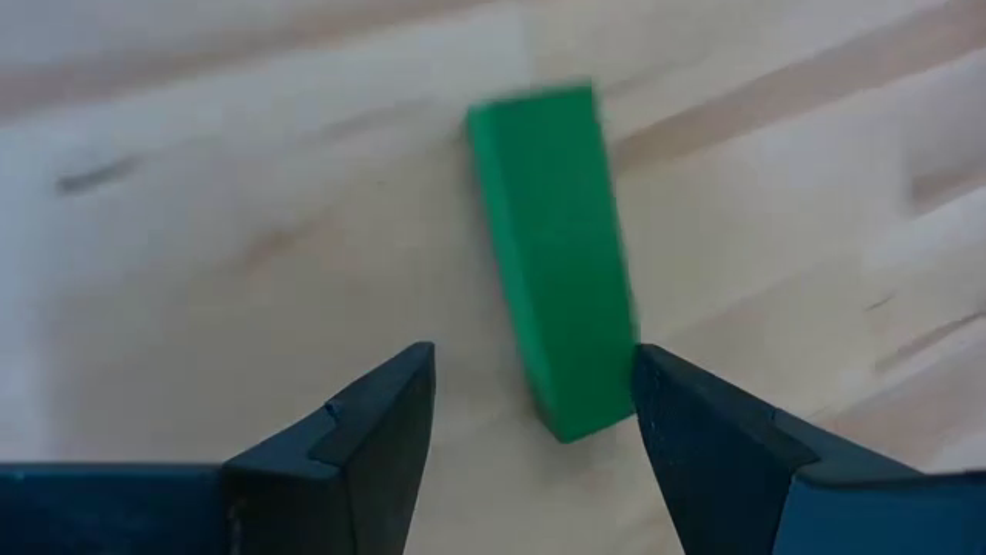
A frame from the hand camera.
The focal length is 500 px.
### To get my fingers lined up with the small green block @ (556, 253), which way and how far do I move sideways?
0.1 in to the right.

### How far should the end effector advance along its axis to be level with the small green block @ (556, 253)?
0.2 in.

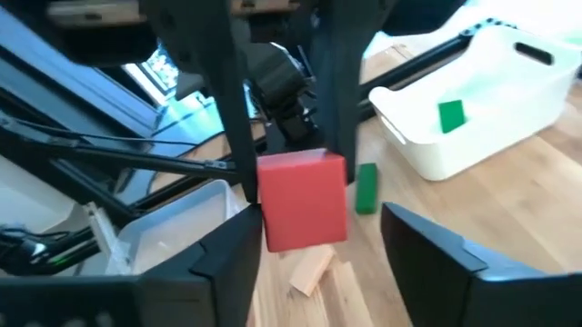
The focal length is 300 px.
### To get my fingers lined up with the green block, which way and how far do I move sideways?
7.8 in to the right.

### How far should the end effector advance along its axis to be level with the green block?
11.8 in.

